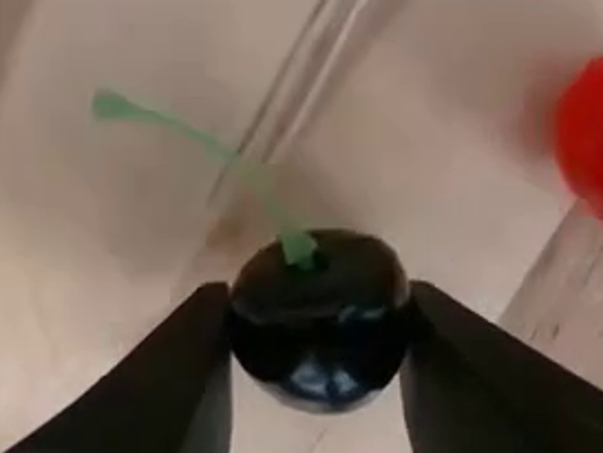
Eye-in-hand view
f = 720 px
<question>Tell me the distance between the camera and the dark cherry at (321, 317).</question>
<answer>Roughly 95 millimeters.</answer>
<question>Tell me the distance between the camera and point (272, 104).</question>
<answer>Roughly 107 millimeters.</answer>
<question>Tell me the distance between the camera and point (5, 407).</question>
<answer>Roughly 122 millimeters.</answer>
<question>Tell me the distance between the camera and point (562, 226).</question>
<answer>Roughly 116 millimeters.</answer>
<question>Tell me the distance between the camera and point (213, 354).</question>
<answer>Roughly 81 millimeters.</answer>
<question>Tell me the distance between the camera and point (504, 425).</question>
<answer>Roughly 69 millimeters.</answer>
